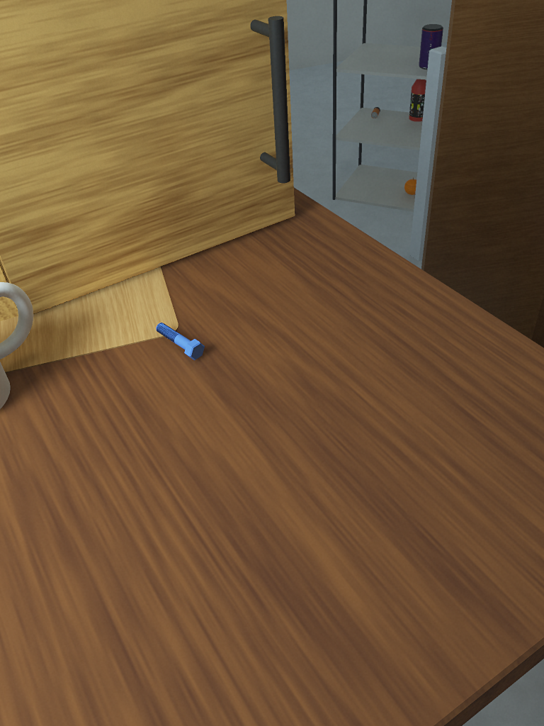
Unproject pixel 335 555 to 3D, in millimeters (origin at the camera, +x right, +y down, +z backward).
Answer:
(33, 101, -334)

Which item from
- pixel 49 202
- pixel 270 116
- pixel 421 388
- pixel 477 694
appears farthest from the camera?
pixel 270 116

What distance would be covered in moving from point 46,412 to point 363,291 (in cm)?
25.4

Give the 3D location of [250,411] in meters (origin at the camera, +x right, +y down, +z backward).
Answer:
(-0.014, 0.032, -0.415)

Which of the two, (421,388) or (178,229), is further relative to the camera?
(178,229)

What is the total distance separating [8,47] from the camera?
15.59 inches

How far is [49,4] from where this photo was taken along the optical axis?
395mm

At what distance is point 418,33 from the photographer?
3.790 meters

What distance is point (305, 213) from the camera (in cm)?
60.6

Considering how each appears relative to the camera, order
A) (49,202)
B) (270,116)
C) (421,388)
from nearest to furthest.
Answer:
(421,388) → (49,202) → (270,116)

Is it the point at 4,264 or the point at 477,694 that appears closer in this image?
the point at 477,694

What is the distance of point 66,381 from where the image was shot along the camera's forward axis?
0.448 m

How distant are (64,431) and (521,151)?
1.081m

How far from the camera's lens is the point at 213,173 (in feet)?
1.719

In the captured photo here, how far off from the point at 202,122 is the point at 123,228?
0.103 m

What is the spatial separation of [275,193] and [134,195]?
135mm

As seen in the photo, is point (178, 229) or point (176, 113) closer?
point (176, 113)

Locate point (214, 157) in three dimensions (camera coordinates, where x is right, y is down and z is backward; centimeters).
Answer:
(-4.6, -16.6, -51.6)

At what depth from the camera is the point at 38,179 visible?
0.450 m

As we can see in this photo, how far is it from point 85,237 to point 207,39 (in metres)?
0.171

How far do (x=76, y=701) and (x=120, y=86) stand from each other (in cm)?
38.0

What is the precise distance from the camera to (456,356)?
0.444 meters

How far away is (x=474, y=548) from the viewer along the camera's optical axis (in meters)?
0.332
